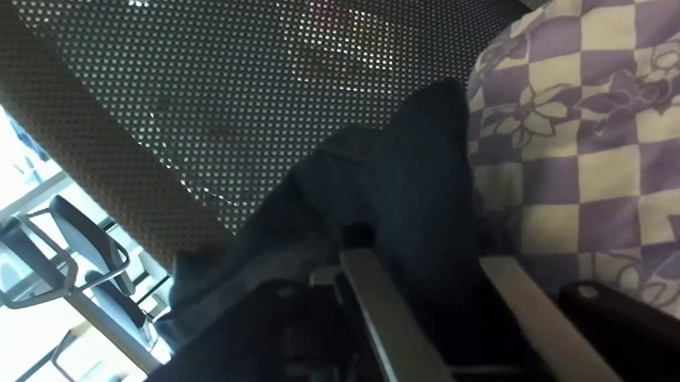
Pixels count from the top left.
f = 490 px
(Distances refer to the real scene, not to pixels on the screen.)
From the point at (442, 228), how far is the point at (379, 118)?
15.6 cm
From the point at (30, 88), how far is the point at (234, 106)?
8.8 cm
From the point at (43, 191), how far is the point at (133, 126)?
243.3 cm
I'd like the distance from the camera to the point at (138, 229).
20.9 cm
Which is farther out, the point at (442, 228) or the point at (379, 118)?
the point at (379, 118)
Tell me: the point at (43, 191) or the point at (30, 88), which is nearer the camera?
the point at (30, 88)
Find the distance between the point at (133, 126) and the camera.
21.8 cm
